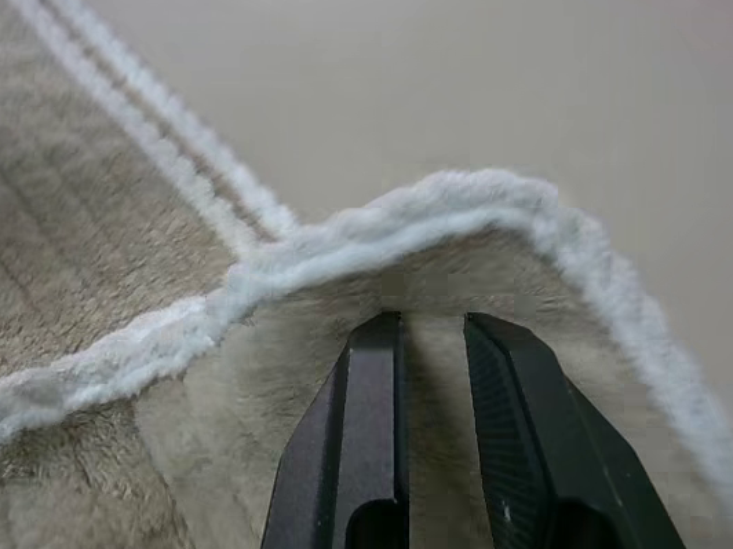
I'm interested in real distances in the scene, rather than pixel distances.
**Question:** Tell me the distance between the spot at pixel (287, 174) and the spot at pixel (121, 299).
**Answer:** about 2.5 inches

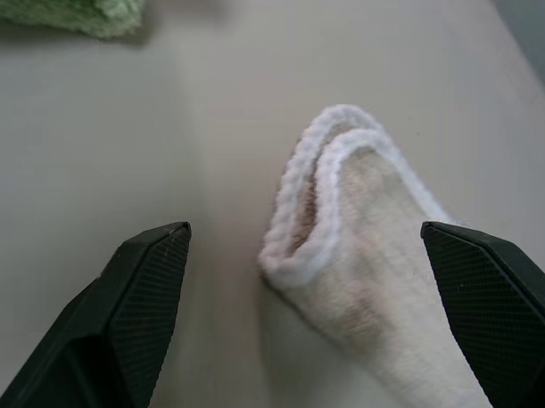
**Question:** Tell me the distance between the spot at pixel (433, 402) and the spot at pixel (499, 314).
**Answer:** about 4.0 inches

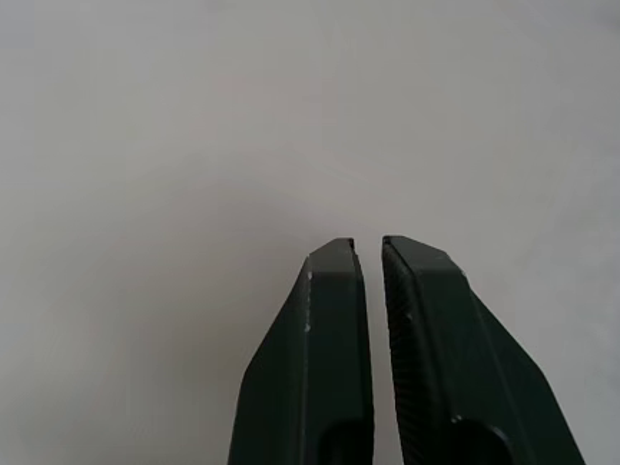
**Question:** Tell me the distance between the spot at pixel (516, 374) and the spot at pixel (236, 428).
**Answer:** about 1.3 inches

